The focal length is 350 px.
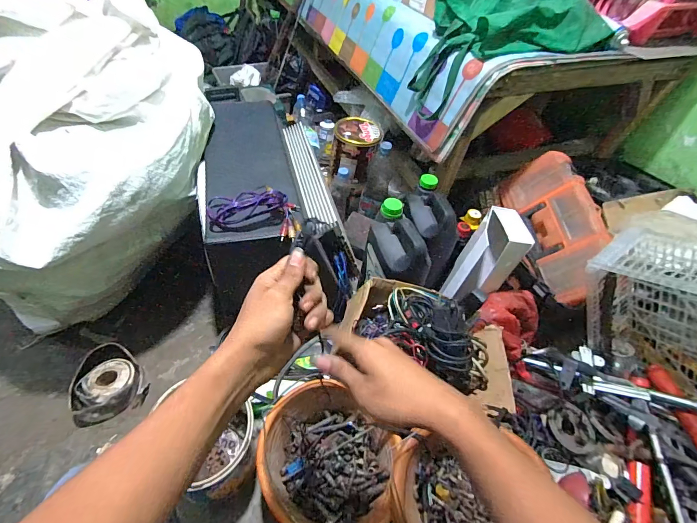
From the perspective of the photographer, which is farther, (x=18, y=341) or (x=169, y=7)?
(x=169, y=7)

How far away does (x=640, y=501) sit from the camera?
0.738m

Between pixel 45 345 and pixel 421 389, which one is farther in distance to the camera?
pixel 45 345

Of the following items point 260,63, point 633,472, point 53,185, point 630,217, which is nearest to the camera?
point 53,185

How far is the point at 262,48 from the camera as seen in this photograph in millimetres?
1657

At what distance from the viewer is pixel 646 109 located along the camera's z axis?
1036mm

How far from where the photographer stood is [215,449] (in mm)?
720

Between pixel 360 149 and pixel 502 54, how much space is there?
0.416 metres

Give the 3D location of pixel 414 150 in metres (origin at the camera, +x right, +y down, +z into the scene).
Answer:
(0.201, -0.346, 1.091)

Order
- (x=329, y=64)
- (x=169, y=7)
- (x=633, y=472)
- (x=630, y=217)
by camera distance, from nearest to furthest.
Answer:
(x=633, y=472)
(x=630, y=217)
(x=329, y=64)
(x=169, y=7)

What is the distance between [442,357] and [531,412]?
35.2 centimetres

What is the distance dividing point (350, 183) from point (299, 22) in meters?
0.825

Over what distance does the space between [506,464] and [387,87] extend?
0.985 metres

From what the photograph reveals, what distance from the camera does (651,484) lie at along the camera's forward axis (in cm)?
75.3

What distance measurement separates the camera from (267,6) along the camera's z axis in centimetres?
177.3

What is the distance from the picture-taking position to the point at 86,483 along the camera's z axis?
255mm

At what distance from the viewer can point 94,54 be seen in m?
0.633

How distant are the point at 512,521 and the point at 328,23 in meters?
1.498

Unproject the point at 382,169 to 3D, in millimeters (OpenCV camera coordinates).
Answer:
(102, -289, 1095)

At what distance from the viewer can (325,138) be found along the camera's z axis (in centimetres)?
144.5

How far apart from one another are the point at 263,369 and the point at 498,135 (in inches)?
40.80

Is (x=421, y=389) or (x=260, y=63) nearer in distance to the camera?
(x=421, y=389)

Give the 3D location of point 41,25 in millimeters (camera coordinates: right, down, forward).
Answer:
(-549, -422, 580)
